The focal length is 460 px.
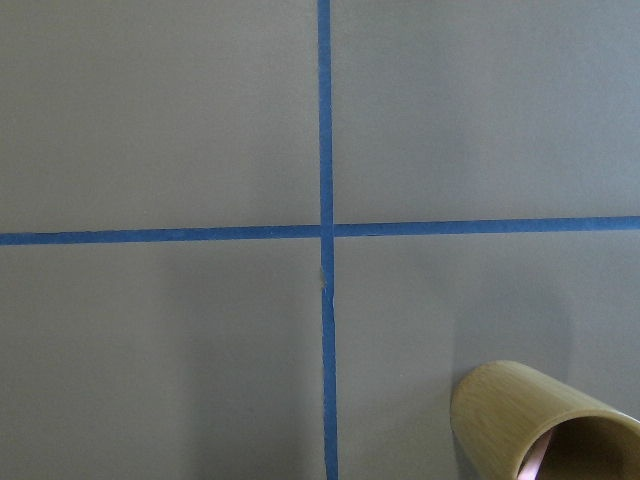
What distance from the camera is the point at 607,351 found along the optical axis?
1.147ft

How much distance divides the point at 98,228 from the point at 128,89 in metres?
0.118

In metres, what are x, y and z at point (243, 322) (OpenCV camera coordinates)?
(-0.062, 0.067, 0.367)

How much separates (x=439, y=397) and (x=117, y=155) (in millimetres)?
322

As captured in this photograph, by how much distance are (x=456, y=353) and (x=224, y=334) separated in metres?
0.182

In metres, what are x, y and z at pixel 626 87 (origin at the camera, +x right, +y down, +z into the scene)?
(0.240, -0.119, 0.363)

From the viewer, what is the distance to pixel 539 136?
364 mm

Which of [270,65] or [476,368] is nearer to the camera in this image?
[476,368]

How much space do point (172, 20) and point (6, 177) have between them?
191mm

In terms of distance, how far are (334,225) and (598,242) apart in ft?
0.669

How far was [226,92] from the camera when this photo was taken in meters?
0.380

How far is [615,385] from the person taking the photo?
347 millimetres

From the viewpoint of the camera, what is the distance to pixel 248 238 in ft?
1.218

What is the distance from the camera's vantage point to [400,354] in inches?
14.10

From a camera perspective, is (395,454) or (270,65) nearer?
(395,454)

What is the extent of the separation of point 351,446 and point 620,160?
0.999ft

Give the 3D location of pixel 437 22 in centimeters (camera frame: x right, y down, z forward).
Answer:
(9.4, -17.5, 37.5)

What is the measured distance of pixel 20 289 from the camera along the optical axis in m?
0.378

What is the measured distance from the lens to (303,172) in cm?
37.2

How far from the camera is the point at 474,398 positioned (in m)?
0.312

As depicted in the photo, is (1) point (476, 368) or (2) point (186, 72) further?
(2) point (186, 72)
